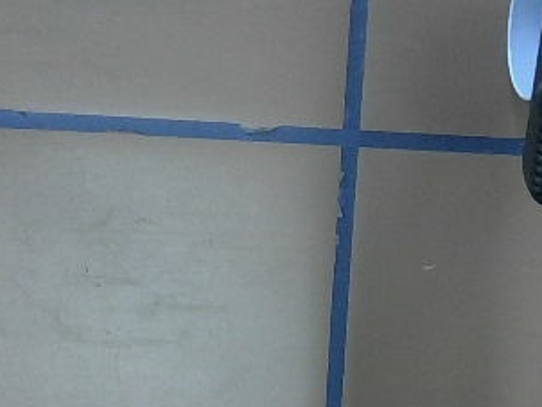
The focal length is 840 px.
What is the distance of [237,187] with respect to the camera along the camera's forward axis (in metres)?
0.492

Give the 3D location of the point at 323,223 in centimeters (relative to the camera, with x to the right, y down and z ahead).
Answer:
(3.1, 1.2, 49.1)

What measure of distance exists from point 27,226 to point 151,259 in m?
0.074

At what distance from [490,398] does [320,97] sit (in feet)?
0.680

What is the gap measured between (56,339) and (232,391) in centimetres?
10.9

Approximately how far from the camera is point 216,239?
49.5 centimetres

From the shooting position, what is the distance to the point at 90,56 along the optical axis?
48.9 centimetres

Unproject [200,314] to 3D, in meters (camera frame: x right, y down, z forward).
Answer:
(-0.042, 0.066, 0.499)

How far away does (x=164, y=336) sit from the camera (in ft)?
1.644

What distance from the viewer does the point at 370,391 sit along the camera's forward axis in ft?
1.633

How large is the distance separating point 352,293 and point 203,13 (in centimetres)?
18.1

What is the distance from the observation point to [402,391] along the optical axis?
1.630 ft

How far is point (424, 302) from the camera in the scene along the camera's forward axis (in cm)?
49.2

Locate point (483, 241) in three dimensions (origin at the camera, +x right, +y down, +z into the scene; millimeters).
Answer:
(125, 22, 487)

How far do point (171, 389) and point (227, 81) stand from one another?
0.186 m

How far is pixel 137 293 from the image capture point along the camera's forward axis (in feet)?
1.639

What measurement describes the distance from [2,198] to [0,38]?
9.0 centimetres

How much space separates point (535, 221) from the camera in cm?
48.5
